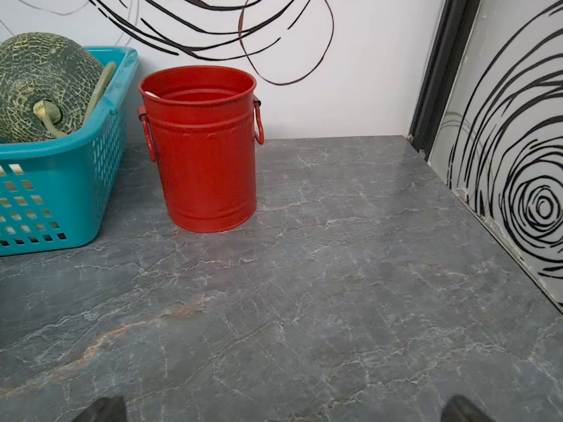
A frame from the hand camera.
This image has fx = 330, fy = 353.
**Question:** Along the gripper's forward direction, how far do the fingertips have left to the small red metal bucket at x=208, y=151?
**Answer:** 20.0 cm

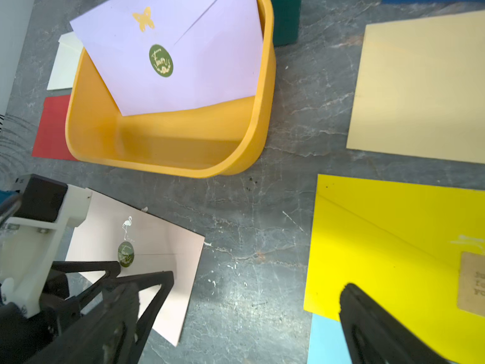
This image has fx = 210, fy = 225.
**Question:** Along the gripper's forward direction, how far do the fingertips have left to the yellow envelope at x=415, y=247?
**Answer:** 5.7 cm

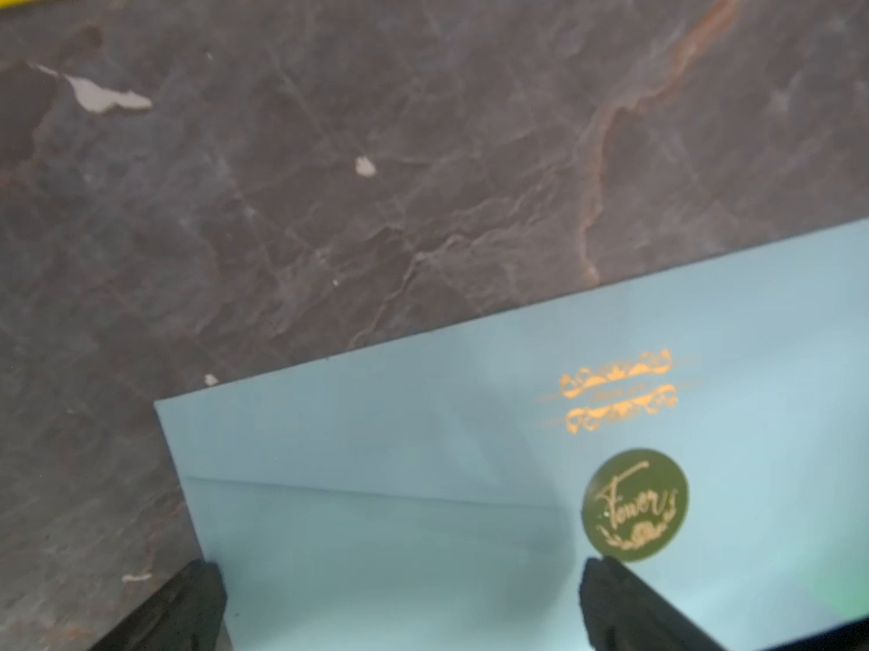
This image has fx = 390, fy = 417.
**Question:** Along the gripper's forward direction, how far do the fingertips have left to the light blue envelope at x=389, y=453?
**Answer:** 1.3 cm

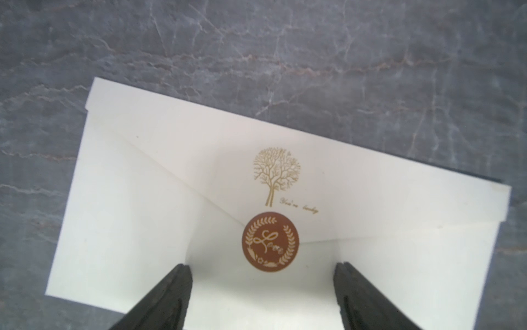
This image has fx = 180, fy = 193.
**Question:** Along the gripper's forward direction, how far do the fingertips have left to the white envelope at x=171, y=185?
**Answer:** 1.9 cm

